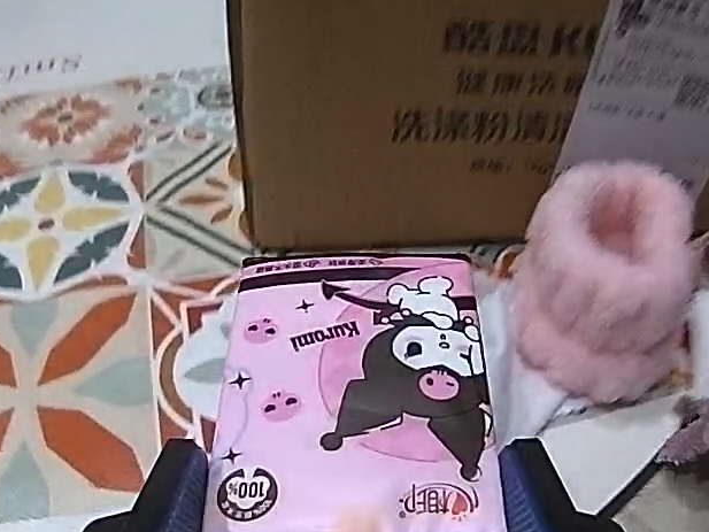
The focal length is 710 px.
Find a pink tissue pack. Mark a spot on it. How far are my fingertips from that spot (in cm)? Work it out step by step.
Where the fingertips would meet: at (350, 460), depth ~ 13.1 cm
Pink tissue pack: at (356, 471), depth ~ 11.5 cm
Forward = object depth - fingertip depth = 11.5 - 13.1 = -1.6 cm
Right of the fingertips ~ 0.1 cm
Down from the fingertips ~ -0.2 cm
Distance = sqrt(forward**2 + right**2 + down**2) = sqrt((-1.6)**2 + 0.1**2 + (-0.2)**2) = 1.6 cm
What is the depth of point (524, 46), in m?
0.224
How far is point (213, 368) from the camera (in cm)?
23.5
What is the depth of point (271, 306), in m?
0.143
